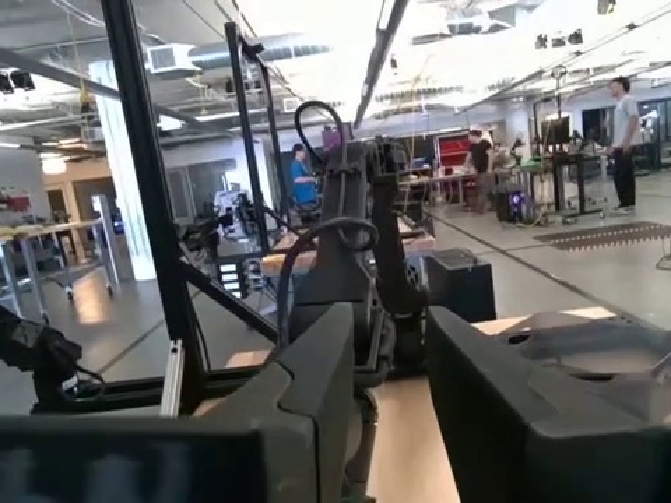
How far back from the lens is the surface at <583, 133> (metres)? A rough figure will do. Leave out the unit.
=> 5.2
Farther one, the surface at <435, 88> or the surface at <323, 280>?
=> surface at <435, 88>
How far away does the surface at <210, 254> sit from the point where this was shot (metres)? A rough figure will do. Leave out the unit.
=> 2.1
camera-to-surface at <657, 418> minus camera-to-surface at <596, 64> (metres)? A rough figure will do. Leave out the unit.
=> -4.6
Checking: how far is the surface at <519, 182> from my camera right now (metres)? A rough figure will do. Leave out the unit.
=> 5.6
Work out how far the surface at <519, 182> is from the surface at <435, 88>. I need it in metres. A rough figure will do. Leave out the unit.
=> 1.6
